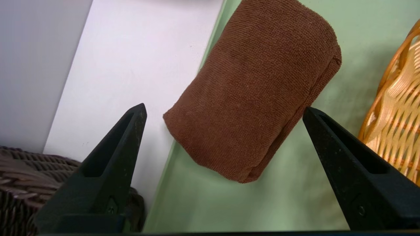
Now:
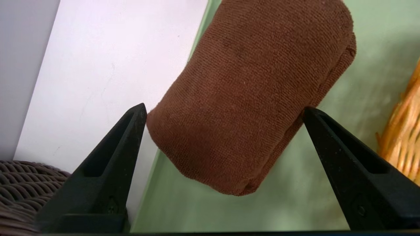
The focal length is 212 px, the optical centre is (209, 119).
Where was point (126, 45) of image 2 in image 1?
[145, 54]
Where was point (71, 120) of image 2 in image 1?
[95, 119]
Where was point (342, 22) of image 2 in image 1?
[327, 38]
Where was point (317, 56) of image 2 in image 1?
[306, 64]
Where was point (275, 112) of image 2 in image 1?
[273, 110]
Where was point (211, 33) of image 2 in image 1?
[220, 46]
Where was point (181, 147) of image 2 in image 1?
[196, 139]
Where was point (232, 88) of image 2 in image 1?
[237, 91]
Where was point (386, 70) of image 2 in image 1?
[370, 76]
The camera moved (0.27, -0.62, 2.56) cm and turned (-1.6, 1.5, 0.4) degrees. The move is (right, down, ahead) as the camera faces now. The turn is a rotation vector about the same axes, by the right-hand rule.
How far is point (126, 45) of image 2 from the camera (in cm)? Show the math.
In image 1: (145, 54)
Lens distortion: small
With the camera's turn undone = (145, 54) rotated by (1.6, -1.5, -0.4) degrees = (138, 47)
Disparity in x = 138 − 126 = 12 px
Pixels from centre = 138 − 209 = -71 px
Depth = (focal length × move right − pixels from centre × move ahead) / disparity = (212 × 0.27 − (-71) × 2.56) / 12 = (57.24 − (-181.76)) / 12 = 239 / 12 = 19.9 cm
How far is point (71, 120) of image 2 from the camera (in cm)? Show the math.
In image 1: (95, 119)
Lens distortion: small
With the camera's turn undone = (95, 119) rotated by (1.6, -1.5, -0.4) degrees = (88, 114)
Disparity in x = 88 − 71 = 17 px
Pixels from centre = 88 − 209 = -121 px
Depth = (focal length × move right − pixels from centre × move ahead) / disparity = (212 × 0.27 − (-121) × 2.56) / 17 = (57.24 − (-309.76)) / 17 = 367 / 17 = 21.6 cm
